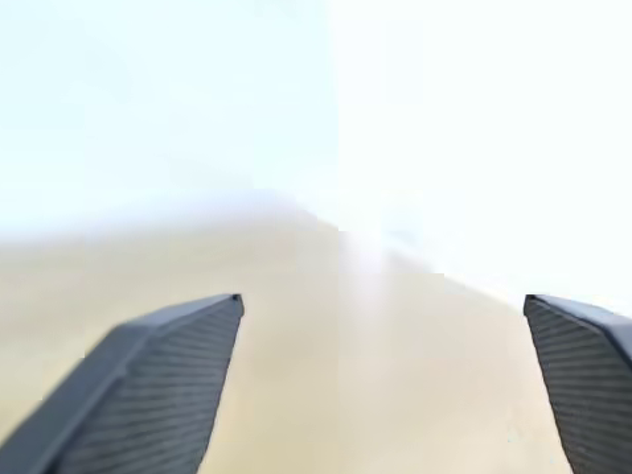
**Tell me the distance from the viewpoint to the point at (171, 396). Answer in cm.**
7

**Tell me how far into the scene the point at (300, 115) sits, measured from the camera. Answer in cm.**
75

**Check whether the point at (627, 469) lies at a greater depth than the point at (426, 318). Return a boolean.**
false

**Can you tell how far the point at (332, 322) is from the camera? Answer in cm.**
37

**In the actual world, the point at (627, 469) is how far from the point at (290, 81)? Answer in cm.**
74

